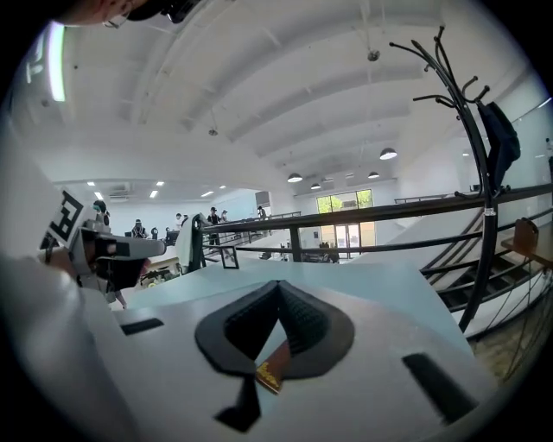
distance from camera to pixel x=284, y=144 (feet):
14.7
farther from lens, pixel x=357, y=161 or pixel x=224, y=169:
pixel x=357, y=161
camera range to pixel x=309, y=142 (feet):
14.1
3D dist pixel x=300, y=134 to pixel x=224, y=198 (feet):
14.5
